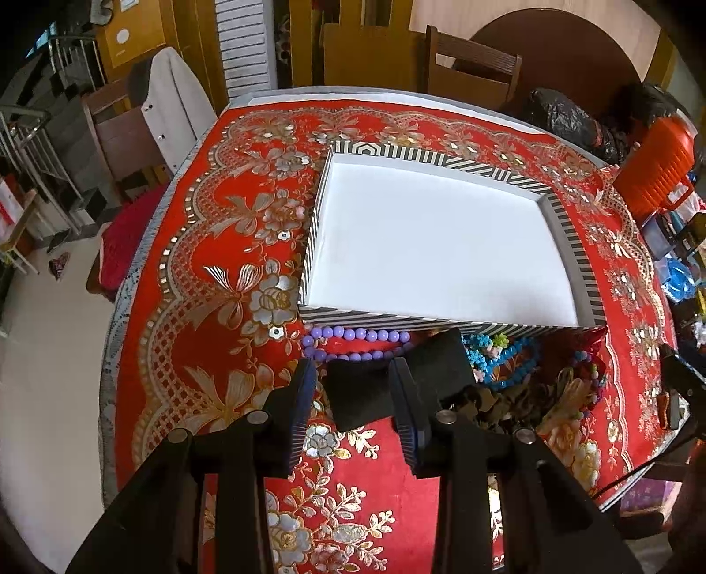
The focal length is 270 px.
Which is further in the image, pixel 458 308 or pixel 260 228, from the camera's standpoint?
pixel 260 228

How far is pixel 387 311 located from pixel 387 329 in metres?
0.02

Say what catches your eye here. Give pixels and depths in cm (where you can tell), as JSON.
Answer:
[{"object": "purple bead necklace", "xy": [353, 336]}, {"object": "black pouch", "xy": [366, 390], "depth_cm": 18.1}, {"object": "black-and-white striped tray", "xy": [441, 319]}]

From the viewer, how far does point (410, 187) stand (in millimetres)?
310

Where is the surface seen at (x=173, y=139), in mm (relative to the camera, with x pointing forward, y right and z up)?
(616, -577, 503)

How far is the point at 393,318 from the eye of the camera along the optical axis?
0.646 feet

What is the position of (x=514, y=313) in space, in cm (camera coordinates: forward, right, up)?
(24.2, 16.4, -1.7)

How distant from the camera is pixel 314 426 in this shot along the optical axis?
18.8cm

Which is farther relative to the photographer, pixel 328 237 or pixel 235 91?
pixel 235 91

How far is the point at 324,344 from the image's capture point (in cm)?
21.9

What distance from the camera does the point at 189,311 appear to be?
0.22 m

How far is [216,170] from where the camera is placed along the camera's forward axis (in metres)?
0.32

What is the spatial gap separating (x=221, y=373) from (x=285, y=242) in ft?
0.46

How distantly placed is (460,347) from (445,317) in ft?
0.16

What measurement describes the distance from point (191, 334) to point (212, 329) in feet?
0.07

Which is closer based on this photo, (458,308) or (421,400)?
(421,400)

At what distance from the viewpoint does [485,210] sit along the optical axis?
306 millimetres

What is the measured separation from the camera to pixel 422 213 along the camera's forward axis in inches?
11.47
